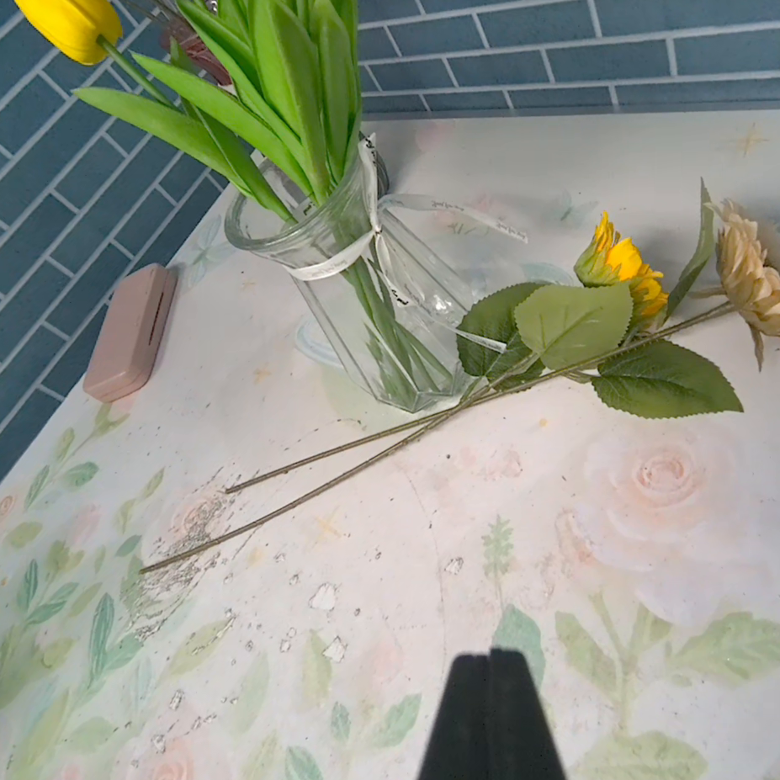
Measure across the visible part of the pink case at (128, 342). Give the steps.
Actual size ≈ 16.1 cm
Endpoints: (108, 401), (156, 264)
Apparent size = √((156 − 108)² + (401 − 264)²) = 145 px
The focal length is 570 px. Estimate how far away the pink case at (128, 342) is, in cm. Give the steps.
Distance from the camera = focal length × actual size / apparent size = 570 × 16.1 / 145 = 63.3 cm
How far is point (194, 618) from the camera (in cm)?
43.4
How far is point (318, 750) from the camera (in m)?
0.347
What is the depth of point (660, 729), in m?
0.284
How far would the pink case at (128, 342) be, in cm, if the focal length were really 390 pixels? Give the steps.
Distance from the camera = focal length × actual size / apparent size = 390 × 16.1 / 145 = 43.3 cm
